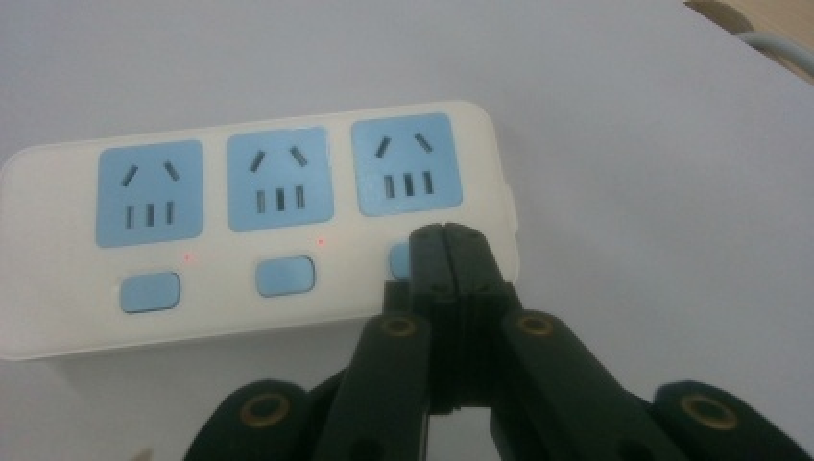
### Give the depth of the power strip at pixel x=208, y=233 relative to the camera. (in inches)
5.2

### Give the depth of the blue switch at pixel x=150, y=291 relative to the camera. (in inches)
5.0

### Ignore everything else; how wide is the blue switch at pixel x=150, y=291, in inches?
0.4

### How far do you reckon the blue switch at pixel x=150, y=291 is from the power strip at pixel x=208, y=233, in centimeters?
2.4

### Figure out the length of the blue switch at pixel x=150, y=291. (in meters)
0.018

